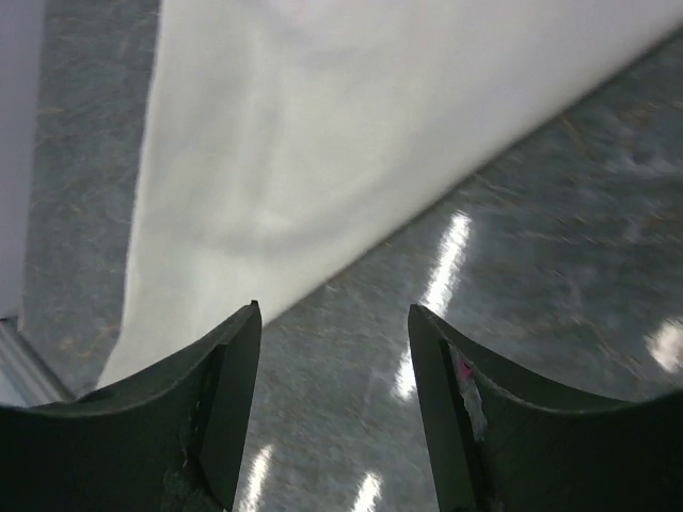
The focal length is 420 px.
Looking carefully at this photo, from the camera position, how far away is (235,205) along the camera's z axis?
0.324 metres

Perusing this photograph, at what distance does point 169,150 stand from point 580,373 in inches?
13.76

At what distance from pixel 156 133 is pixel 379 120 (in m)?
0.230

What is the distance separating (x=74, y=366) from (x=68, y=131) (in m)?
0.280

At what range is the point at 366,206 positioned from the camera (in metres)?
0.259

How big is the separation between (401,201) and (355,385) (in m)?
0.122

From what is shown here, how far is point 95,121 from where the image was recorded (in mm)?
441

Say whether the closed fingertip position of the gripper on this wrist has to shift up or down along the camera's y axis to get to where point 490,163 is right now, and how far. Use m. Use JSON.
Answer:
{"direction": "up", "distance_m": 0.069}

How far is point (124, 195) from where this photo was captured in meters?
0.416

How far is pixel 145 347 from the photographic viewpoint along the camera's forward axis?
0.403 metres

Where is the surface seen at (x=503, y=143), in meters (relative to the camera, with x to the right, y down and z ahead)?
(0.084, -0.058, 0.212)

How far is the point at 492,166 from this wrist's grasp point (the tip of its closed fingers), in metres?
0.125

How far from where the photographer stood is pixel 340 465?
0.282m

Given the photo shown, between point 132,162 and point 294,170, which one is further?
point 132,162

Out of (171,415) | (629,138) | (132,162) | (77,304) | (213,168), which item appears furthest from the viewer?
(77,304)

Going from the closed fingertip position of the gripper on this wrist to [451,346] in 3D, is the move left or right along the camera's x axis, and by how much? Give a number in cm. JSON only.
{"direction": "right", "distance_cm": 3.0}

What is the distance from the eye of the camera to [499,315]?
0.218 meters

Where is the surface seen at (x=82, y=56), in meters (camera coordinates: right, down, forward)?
(-0.280, -0.219, 0.449)

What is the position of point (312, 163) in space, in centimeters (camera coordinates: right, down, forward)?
(-1.8, -6.3, 28.0)

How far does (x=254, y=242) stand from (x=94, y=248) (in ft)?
0.826

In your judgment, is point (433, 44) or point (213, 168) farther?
point (213, 168)

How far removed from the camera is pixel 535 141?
0.204 metres

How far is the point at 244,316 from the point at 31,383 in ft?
2.050

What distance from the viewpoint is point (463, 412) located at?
8.6 centimetres

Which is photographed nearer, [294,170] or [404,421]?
[404,421]

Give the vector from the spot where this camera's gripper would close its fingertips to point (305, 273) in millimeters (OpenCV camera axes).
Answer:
(-21, -9, 140)

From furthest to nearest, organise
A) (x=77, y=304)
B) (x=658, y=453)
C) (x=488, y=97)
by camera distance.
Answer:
(x=77, y=304)
(x=488, y=97)
(x=658, y=453)
